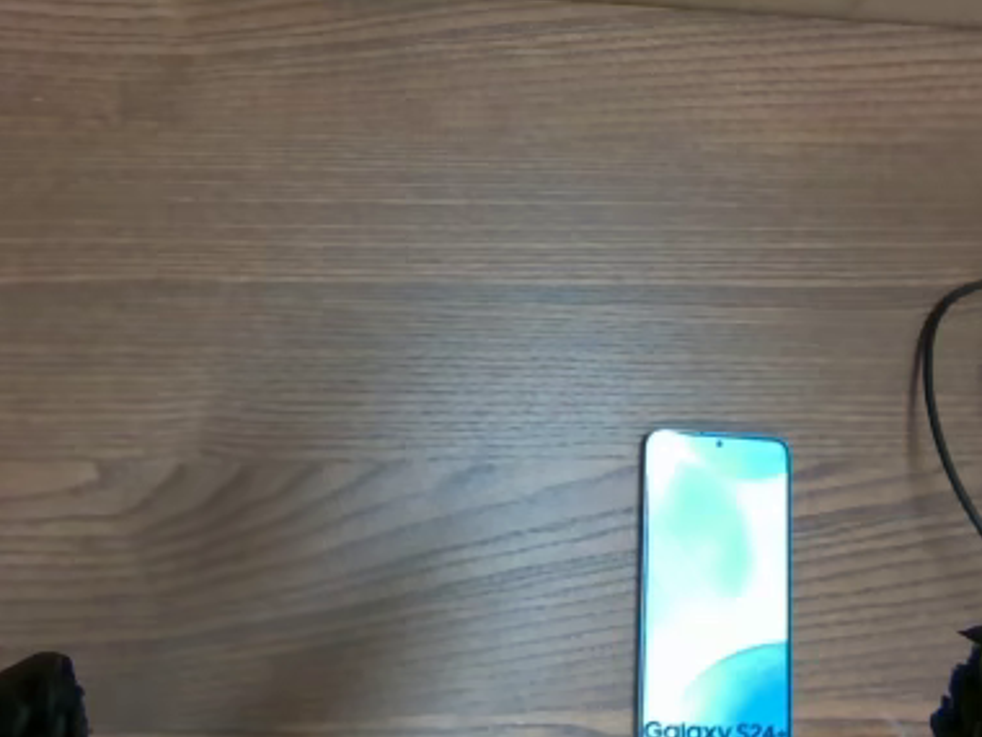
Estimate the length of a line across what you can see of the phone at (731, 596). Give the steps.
Physical span ≈ 7.5 cm
Edge pixels: (642, 596), (789, 596)
Apparent span = 789 - 642 = 147 px
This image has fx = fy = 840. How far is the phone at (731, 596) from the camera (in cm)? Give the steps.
Distance from the camera = focal length × physical span / apparent span = 840 × 7.5 / 147 = 42.9 cm
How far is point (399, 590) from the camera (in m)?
0.401
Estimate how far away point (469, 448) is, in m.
0.416
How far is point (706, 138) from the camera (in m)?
0.459
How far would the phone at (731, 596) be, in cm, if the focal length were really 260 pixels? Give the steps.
Distance from the camera = focal length × physical span / apparent span = 260 × 7.5 / 147 = 13.3 cm
